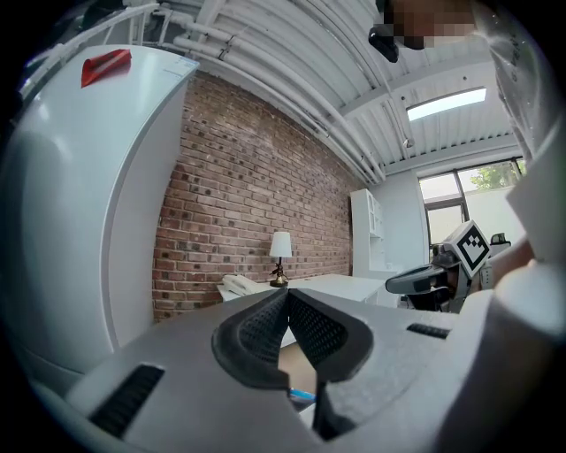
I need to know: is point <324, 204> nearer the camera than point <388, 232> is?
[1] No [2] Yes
[2] Yes
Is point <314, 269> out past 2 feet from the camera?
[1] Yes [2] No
[1] Yes
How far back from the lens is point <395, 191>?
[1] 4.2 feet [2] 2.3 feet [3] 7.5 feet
[3] 7.5 feet
